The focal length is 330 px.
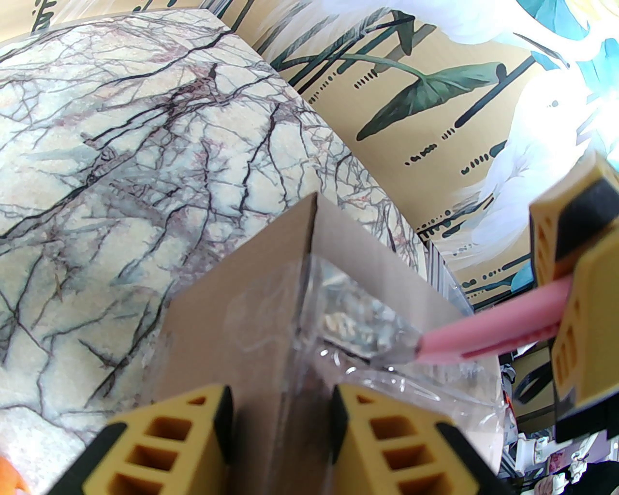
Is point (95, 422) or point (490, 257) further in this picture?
point (490, 257)

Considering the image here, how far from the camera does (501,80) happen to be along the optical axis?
0.44 meters

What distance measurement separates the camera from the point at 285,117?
0.49 m

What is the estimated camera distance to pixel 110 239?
8.95 inches

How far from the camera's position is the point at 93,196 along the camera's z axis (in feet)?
0.76

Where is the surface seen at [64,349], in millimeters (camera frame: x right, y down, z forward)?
(-145, 75, 168)

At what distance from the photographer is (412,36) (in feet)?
1.55

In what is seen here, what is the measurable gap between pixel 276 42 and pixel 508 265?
2.458 feet

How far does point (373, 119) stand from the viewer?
60.2 cm

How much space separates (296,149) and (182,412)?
0.44 metres

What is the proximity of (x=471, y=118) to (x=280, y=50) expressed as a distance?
411 mm

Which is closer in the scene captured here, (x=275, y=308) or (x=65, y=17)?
(x=275, y=308)

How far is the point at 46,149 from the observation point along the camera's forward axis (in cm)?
21.1

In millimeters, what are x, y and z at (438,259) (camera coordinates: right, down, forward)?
(367, 51, 685)

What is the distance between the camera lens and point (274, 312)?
107 mm

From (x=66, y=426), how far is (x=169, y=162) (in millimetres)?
254

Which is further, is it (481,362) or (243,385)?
(481,362)

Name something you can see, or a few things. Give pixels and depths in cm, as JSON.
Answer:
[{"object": "pink cutter", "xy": [493, 328], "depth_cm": 7.0}, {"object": "box", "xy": [241, 314], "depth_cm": 12.5}]
